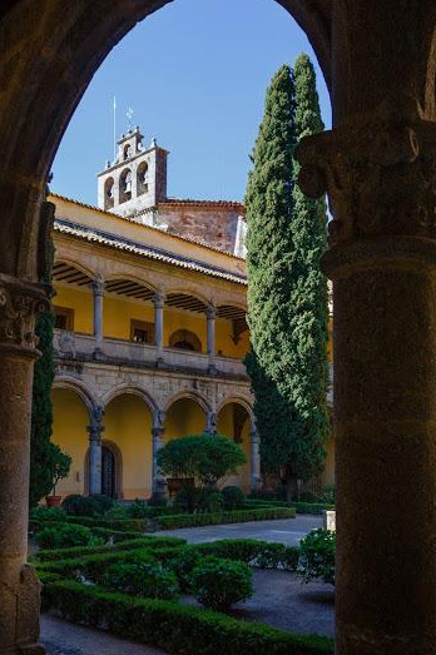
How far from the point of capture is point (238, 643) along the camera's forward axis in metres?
5.13

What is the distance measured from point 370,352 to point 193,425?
23329 millimetres

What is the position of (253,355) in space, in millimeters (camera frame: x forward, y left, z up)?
(21392, -1023, -786)

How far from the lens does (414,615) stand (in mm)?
2127

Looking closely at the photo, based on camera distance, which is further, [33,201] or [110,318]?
[110,318]

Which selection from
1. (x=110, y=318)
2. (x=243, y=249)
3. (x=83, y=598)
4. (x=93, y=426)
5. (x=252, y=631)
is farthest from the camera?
(x=243, y=249)

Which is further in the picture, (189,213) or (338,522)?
(189,213)

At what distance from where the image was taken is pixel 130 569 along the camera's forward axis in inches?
279

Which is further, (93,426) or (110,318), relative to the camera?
(110,318)

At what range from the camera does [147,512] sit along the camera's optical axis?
54.3 feet

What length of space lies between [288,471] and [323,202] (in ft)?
26.1

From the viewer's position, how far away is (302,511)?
19973 millimetres

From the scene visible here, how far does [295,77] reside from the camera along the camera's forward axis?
21.5m

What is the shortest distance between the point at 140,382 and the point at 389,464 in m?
18.9

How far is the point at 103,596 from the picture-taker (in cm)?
653

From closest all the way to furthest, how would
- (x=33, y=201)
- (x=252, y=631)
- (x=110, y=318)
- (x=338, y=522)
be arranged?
(x=338, y=522)
(x=33, y=201)
(x=252, y=631)
(x=110, y=318)

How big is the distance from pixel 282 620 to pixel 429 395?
538 cm

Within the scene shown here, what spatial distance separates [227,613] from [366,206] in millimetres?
5670

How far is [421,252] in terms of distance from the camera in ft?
7.51

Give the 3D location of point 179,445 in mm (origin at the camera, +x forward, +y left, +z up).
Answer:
(16473, 838, -2581)

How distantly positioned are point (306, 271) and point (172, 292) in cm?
427

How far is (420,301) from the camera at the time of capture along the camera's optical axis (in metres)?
2.28

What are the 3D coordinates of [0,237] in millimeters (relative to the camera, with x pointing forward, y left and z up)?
(4269, 1246, 517)
